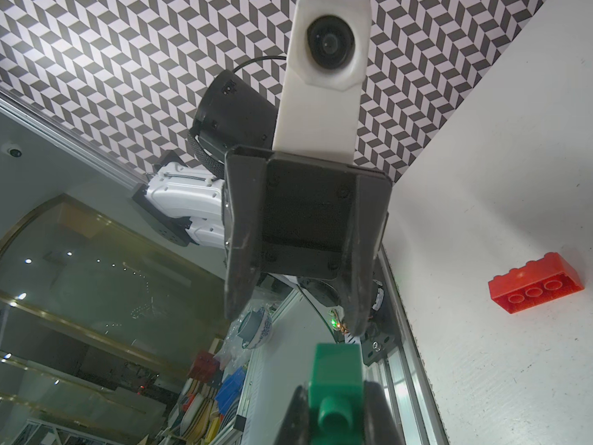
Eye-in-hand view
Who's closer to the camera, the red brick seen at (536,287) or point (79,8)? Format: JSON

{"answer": "red brick seen at (536,287)"}

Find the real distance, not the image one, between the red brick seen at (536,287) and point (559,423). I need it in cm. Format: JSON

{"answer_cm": 9}

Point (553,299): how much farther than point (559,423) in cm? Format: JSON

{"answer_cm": 4}

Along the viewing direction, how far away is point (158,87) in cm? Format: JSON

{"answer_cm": 59}

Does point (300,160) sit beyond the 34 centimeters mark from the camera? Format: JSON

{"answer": false}

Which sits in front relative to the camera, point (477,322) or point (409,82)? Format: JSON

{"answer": "point (477,322)"}

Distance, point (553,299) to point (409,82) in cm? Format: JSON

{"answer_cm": 48}

